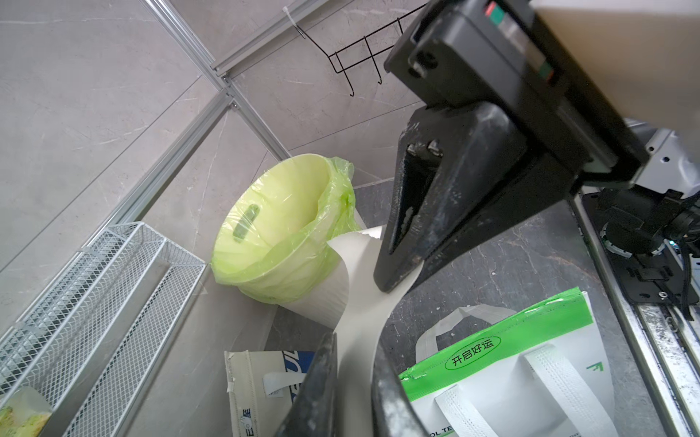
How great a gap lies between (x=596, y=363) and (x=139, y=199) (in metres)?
0.683

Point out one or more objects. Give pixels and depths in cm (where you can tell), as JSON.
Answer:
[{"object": "green liner", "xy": [337, 181], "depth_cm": 39.4}, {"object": "white takeout receipt", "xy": [359, 302]}]

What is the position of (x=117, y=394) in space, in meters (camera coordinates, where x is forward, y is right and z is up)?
(0.365, -0.346, -0.259)

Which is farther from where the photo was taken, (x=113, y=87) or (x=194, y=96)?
(x=194, y=96)

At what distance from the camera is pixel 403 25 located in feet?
1.689

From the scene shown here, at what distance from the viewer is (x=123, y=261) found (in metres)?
0.409

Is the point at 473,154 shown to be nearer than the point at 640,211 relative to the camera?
Yes

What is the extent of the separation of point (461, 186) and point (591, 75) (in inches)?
2.03

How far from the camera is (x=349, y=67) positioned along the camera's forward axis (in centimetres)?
60.1

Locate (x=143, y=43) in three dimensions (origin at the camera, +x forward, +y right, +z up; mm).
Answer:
(536, -451, 341)

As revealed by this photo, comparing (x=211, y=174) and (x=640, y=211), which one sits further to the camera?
(x=211, y=174)

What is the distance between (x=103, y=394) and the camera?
1.236 feet

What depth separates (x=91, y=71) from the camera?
17.68 inches

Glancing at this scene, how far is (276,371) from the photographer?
14.16 inches

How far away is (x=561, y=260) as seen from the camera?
0.441m

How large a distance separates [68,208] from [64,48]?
26.3cm

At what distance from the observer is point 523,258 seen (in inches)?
18.62

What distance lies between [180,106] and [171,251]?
34.2cm
